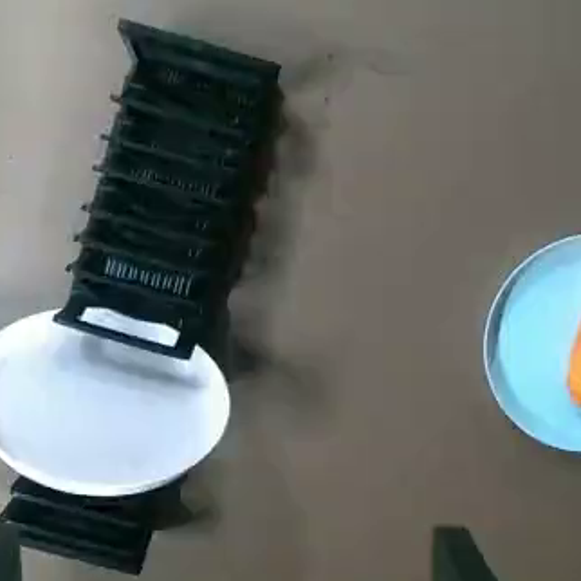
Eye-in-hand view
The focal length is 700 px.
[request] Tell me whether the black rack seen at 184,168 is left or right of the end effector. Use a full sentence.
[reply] For alignment with the black rack seen at 184,168, the direction of travel is left.
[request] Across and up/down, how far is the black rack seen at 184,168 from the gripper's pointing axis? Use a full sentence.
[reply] To center the black rack seen at 184,168 on the tool axis, the gripper moves 0.059 m to the left and 0.102 m up.
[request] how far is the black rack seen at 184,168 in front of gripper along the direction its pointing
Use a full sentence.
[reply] Along where the gripper points, the separation between its tips and the black rack seen at 184,168 is 0.406 m.
